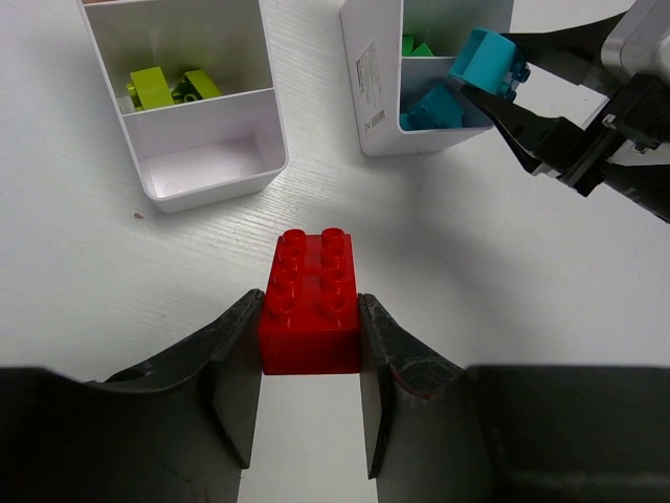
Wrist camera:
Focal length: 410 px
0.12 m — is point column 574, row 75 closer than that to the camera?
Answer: No.
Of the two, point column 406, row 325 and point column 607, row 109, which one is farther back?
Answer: Point column 406, row 325.
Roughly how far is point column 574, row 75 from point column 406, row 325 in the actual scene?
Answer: That's roughly 0.232 m.
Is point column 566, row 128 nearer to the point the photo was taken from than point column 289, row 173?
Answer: Yes.
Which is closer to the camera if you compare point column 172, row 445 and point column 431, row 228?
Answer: Point column 172, row 445, I think.
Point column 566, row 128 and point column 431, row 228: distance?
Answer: 0.197 m or so.
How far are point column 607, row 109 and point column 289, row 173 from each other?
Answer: My estimate is 0.231 m.
